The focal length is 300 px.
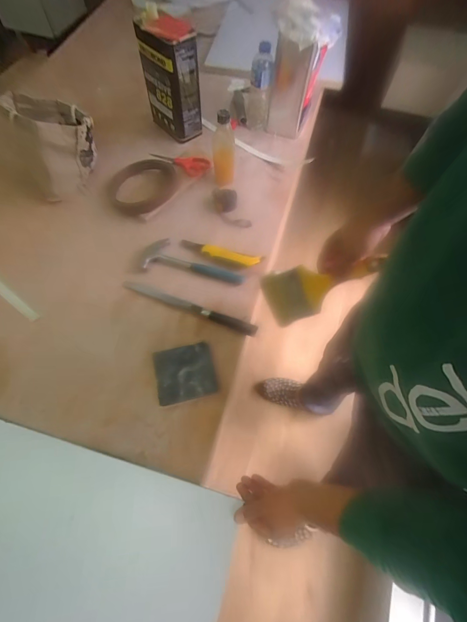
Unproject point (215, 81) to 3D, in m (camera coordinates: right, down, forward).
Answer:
(-0.062, -0.777, 1.082)

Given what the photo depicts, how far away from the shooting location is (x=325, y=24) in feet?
2.459

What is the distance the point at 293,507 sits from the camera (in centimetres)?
44.0

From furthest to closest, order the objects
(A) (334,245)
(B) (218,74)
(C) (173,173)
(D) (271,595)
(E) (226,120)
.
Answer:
(B) (218,74) → (D) (271,595) → (C) (173,173) → (E) (226,120) → (A) (334,245)

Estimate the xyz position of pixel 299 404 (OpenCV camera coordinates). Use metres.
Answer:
(0.239, 0.342, 1.097)

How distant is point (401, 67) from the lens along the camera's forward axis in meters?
1.469

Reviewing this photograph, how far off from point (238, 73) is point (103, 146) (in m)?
0.584

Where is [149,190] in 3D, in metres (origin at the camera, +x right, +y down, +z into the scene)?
(-0.227, -0.322, 0.835)

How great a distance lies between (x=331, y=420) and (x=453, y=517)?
908 mm

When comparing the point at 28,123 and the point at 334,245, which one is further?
the point at 28,123

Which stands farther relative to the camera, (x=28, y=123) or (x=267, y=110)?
(x=267, y=110)

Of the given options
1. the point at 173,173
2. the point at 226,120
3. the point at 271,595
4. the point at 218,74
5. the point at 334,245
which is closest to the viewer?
the point at 334,245

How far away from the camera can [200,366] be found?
1.947ft

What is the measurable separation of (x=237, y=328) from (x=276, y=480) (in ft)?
2.178

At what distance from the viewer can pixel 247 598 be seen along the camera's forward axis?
0.969 metres

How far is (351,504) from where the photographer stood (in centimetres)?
37.4

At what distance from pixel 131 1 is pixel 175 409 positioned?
161.5 centimetres

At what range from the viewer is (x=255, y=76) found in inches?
33.20

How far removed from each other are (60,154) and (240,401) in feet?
3.134

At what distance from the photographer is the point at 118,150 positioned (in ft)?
2.905

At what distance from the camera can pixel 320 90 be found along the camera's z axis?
3.621 feet

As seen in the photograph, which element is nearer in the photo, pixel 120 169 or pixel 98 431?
pixel 98 431

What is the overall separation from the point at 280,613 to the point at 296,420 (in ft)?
2.020
